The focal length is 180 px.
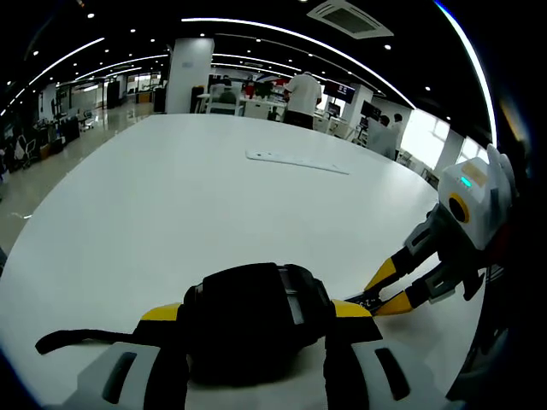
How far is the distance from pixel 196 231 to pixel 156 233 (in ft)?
0.15

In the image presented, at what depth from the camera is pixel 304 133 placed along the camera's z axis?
70.8 cm

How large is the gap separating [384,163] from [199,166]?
0.85 m

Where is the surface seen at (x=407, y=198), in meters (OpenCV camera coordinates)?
(0.460, -0.055, 0.453)

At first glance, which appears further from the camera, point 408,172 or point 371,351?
point 408,172

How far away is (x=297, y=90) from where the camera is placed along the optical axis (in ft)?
7.14

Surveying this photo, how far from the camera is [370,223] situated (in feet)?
0.93

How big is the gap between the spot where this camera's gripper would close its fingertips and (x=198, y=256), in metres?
0.09

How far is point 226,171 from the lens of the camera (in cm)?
31.1

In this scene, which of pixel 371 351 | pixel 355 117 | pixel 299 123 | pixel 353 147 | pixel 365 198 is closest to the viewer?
pixel 371 351

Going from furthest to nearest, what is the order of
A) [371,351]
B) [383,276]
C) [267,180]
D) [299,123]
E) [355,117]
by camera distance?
[355,117], [299,123], [267,180], [383,276], [371,351]

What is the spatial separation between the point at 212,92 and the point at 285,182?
2.81 metres

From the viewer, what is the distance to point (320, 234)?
0.767 ft

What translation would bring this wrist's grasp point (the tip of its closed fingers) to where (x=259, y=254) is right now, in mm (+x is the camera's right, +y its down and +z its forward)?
(-10, -17, 74)

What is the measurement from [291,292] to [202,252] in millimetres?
126

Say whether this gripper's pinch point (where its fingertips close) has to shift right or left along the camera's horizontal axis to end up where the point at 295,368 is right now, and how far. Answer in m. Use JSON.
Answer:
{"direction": "right", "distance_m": 0.020}

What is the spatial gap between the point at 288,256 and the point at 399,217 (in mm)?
318

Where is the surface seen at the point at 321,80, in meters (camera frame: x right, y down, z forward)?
(1.869, -4.467, 4.562)

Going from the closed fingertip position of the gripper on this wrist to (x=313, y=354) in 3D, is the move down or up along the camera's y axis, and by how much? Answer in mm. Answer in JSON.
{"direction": "down", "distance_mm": 58}

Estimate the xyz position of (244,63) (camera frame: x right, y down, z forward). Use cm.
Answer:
(-70.4, -522.4, 457.6)

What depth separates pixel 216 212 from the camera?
225 millimetres

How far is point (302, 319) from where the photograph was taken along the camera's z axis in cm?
6.9

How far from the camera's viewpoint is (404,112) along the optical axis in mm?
3745

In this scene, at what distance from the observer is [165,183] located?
250 millimetres

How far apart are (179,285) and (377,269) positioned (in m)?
0.23

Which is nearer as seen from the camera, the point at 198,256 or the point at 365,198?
the point at 198,256
